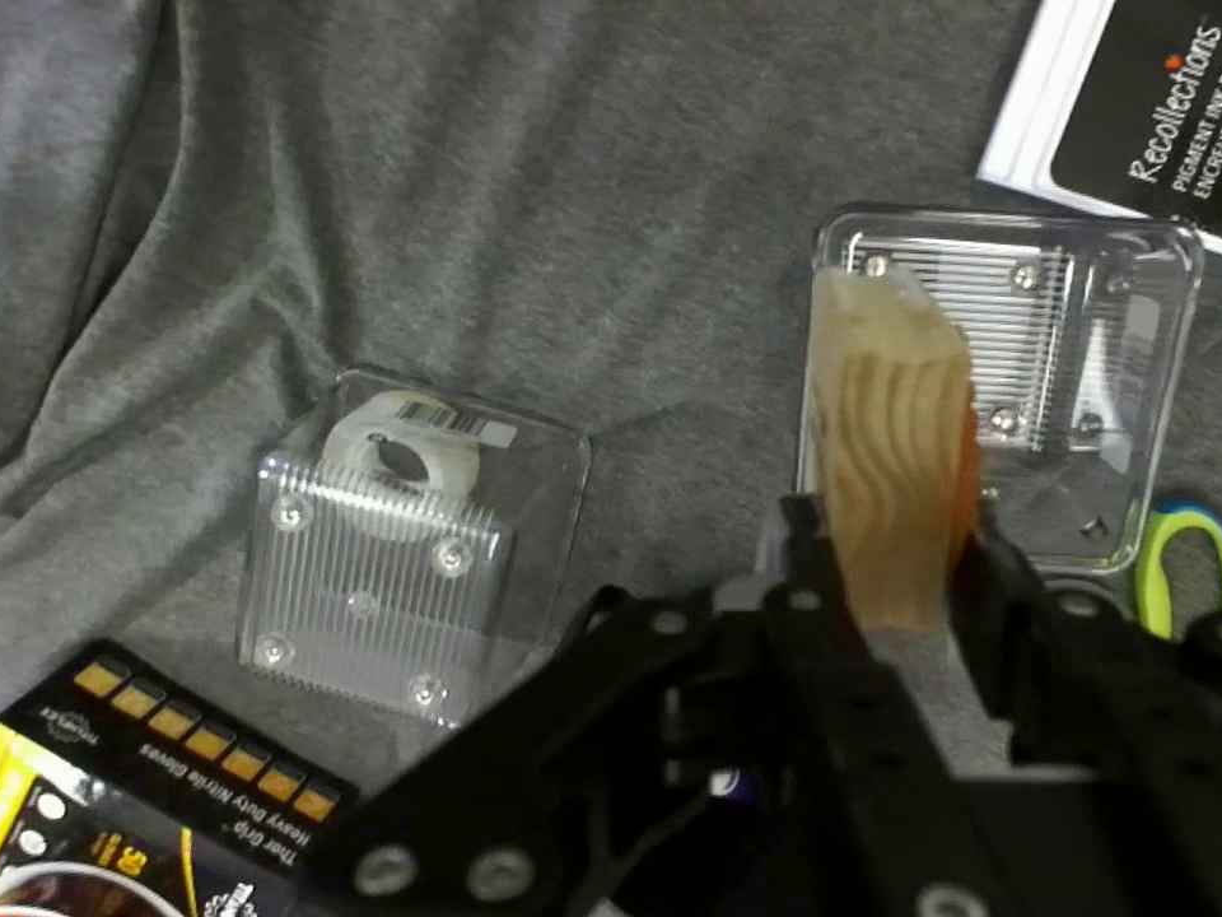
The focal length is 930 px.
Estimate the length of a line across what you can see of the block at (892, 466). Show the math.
True size ≈ 6.4 cm
Edges: (887, 630), (898, 283)
Size in the image = √((898 - 887)² + (630 - 283)²) = 347 px
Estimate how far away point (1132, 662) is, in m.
0.11
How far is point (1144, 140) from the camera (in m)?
0.30
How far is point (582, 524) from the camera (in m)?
0.37
